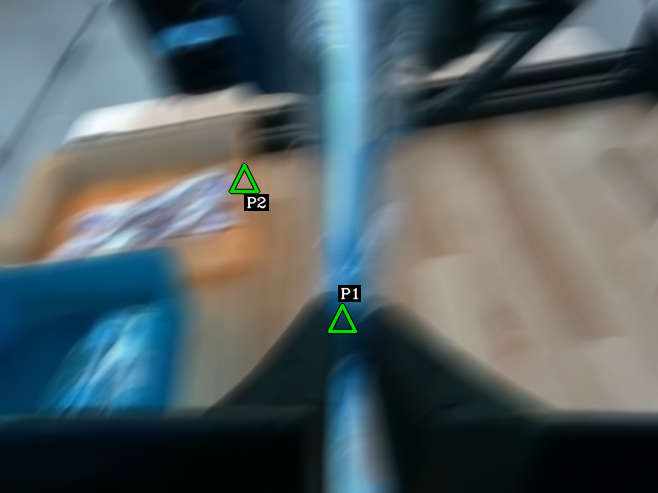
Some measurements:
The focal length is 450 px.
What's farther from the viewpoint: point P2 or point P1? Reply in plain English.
For point P2 versus point P1, the deeper object is point P2.
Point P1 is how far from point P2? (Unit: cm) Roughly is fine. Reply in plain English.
Measured point to point, point P2 and point P1 are 37 cm apart.
